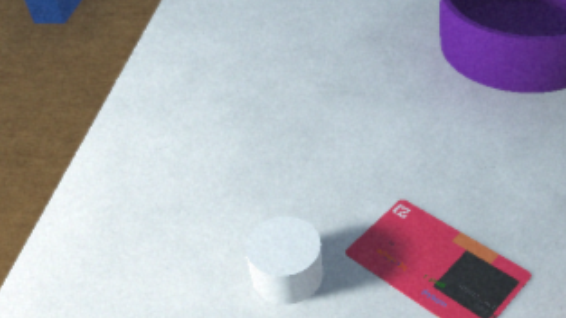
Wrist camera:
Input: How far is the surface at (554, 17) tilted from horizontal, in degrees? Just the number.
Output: 1
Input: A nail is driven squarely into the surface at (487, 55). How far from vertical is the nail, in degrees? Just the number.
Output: 87
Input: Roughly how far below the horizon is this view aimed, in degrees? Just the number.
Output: 44
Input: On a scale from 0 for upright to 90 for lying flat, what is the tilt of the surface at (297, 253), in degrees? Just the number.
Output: 90
